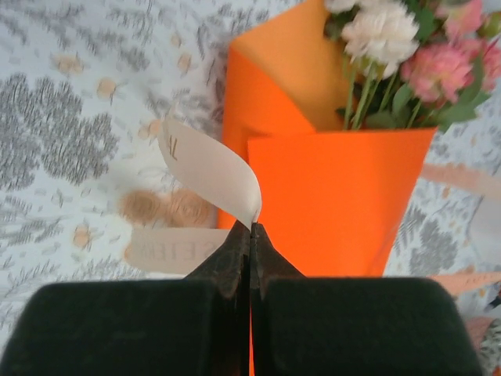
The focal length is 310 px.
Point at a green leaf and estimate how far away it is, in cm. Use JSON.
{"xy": [404, 93], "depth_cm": 34.3}
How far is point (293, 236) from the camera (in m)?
0.30
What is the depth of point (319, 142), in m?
0.29
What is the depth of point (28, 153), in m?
0.22
